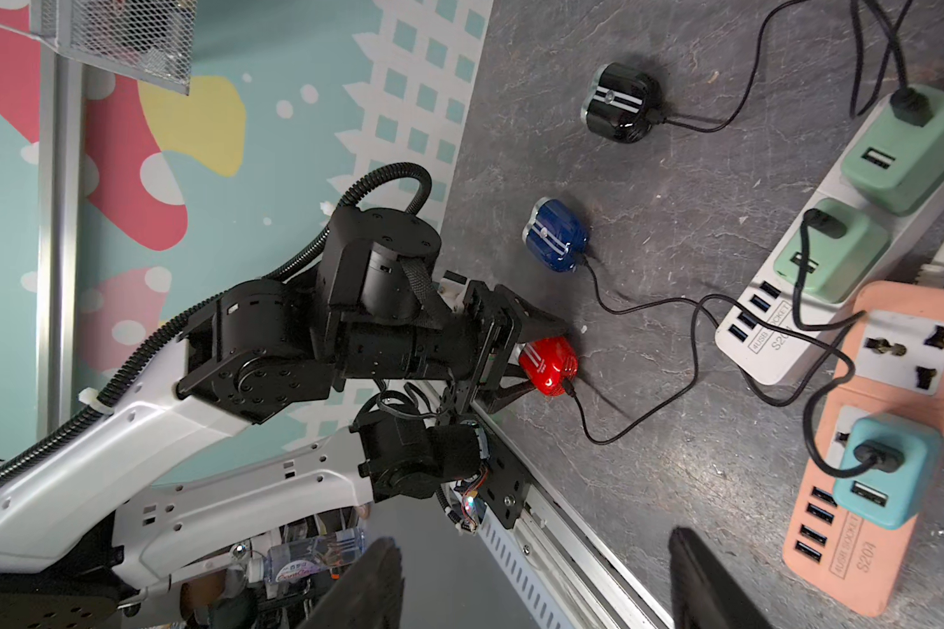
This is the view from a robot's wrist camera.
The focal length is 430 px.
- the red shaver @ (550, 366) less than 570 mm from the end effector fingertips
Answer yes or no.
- Yes.
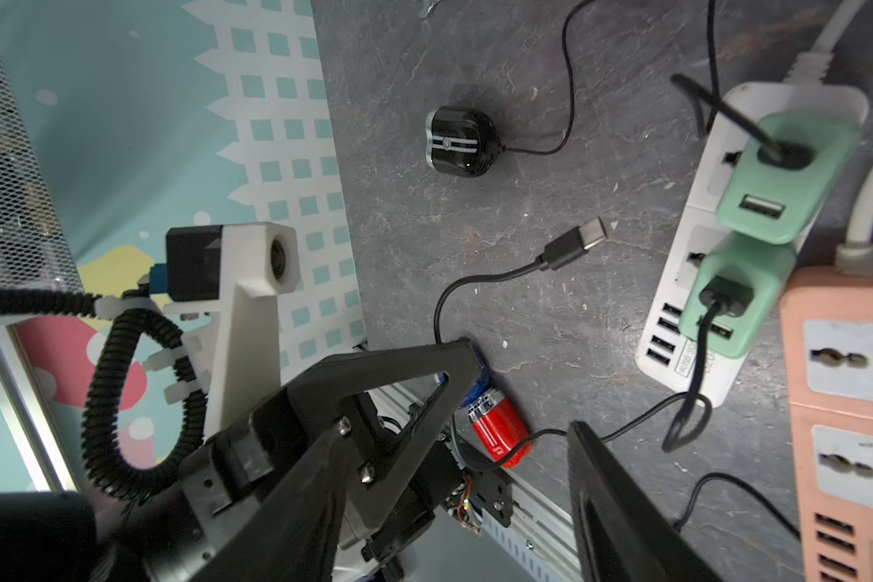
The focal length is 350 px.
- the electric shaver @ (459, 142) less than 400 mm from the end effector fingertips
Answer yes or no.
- Yes.
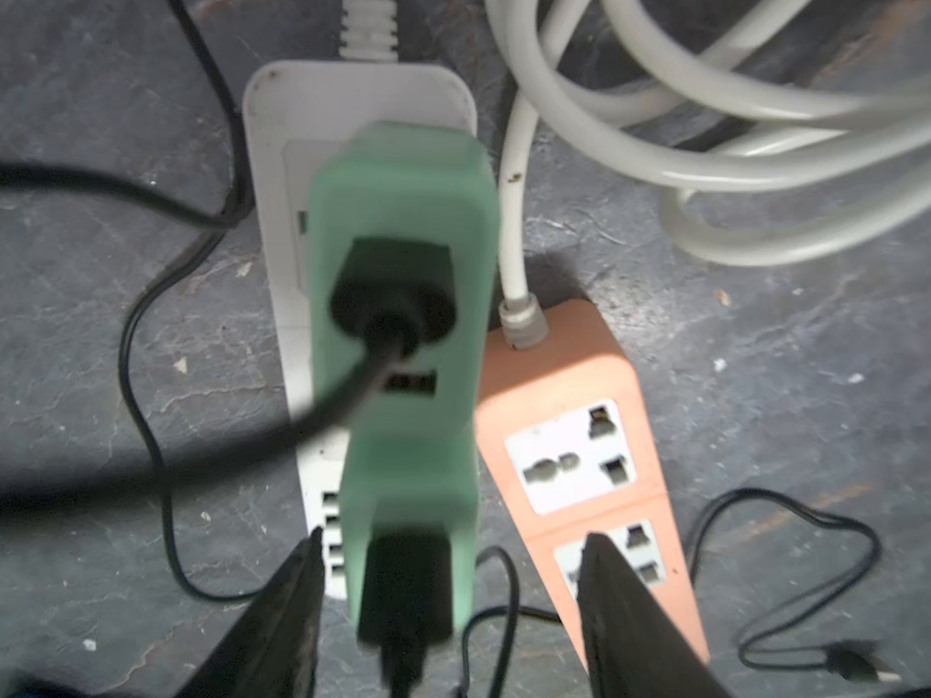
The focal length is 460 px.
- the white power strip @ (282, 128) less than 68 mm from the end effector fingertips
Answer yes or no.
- No.
